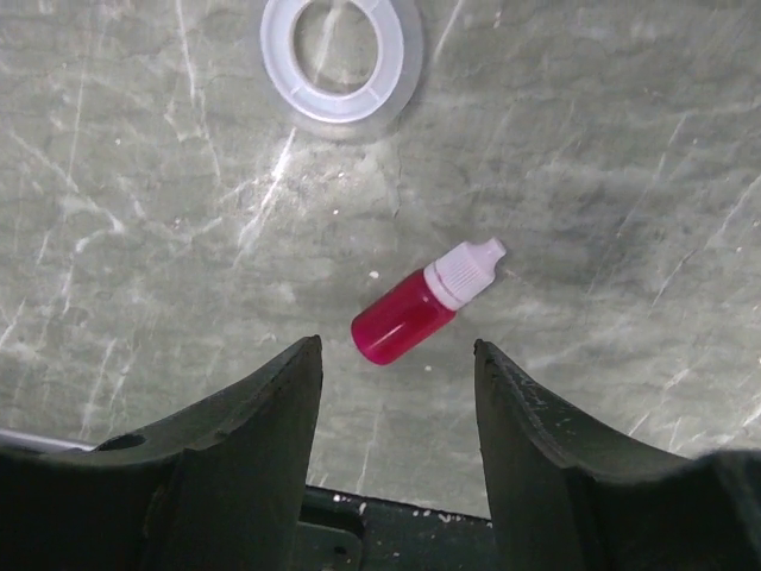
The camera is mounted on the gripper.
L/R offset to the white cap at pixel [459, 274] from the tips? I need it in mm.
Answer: Right: 19 mm.
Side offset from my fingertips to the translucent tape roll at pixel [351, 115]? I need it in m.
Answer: Left: 0.015 m.
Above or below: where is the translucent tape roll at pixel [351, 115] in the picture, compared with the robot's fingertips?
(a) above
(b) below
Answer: a
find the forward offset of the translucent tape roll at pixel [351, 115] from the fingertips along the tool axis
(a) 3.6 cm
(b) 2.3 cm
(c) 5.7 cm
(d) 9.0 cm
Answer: c
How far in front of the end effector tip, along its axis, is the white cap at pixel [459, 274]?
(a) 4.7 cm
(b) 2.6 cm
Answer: b
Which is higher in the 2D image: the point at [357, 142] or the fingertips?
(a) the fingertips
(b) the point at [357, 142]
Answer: b
